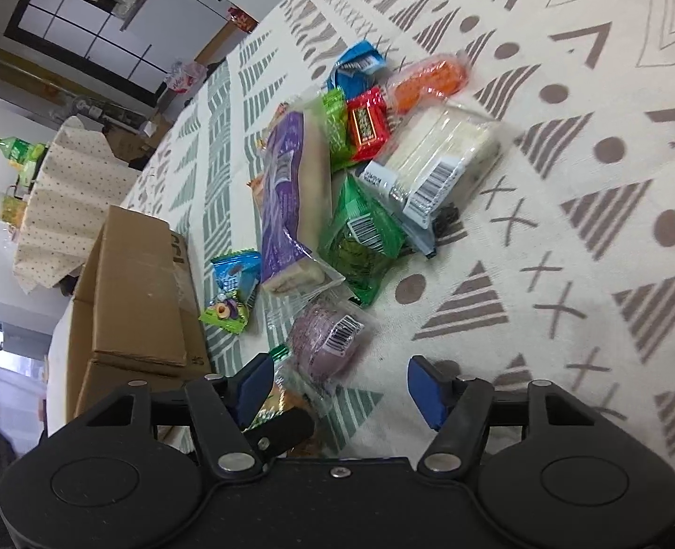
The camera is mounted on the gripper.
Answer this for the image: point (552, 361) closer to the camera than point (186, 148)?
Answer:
yes
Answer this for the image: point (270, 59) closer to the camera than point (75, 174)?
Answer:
yes
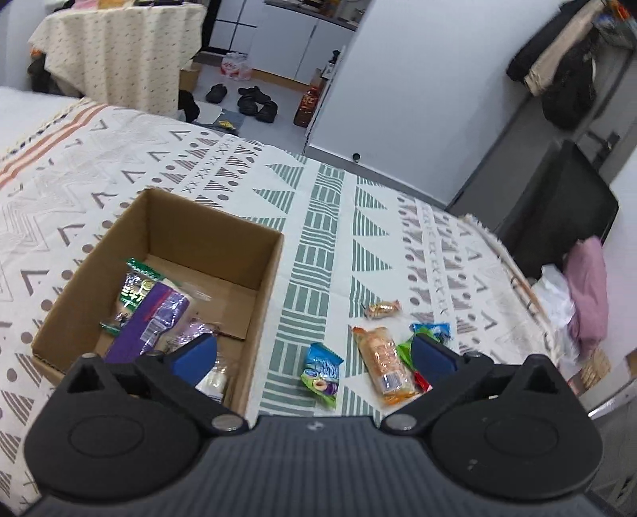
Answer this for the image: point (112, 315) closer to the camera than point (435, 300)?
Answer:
yes
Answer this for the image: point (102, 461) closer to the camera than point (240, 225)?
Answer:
yes
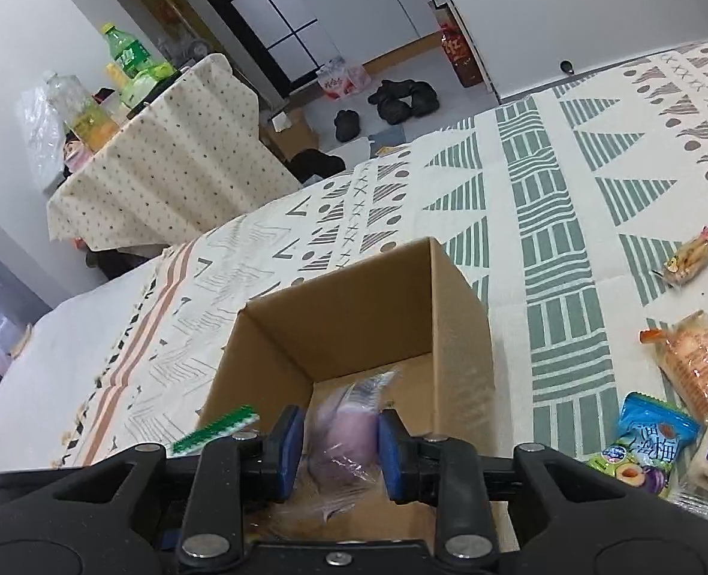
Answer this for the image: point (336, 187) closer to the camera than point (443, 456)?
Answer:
no
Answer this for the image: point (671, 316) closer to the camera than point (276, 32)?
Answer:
yes
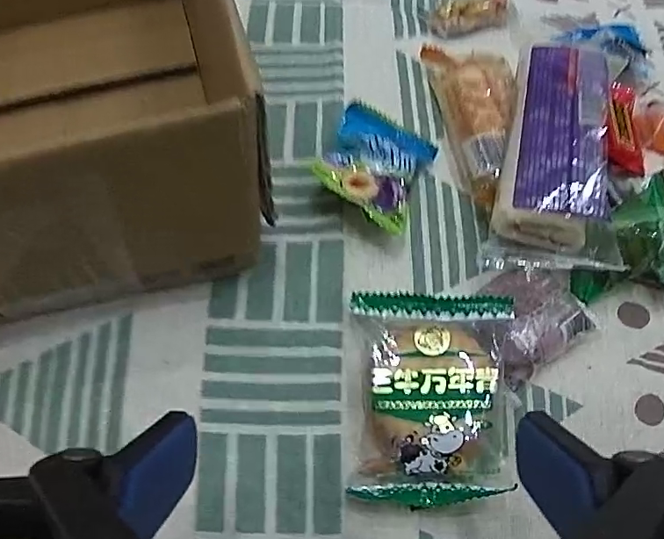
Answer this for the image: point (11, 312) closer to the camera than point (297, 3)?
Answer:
yes
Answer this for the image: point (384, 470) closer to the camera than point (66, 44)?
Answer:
yes
